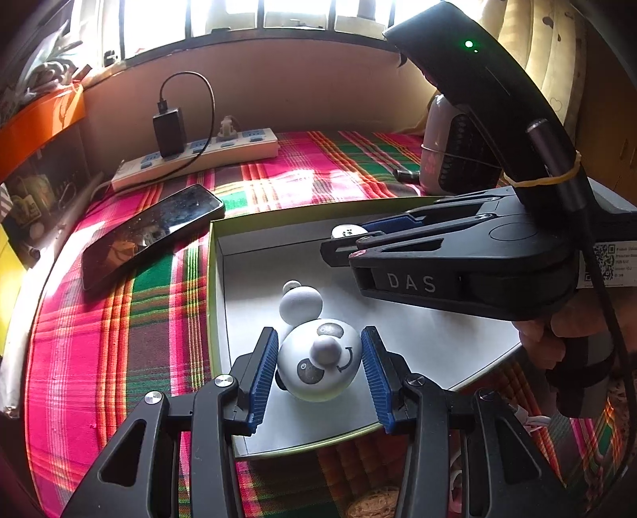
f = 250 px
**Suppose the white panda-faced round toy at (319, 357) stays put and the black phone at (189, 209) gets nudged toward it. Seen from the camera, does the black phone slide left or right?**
Right

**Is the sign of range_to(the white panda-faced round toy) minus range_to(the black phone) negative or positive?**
Negative

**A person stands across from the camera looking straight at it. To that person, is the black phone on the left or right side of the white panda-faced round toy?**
Right

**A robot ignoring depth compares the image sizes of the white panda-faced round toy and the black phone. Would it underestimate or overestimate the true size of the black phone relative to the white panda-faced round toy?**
Underestimate

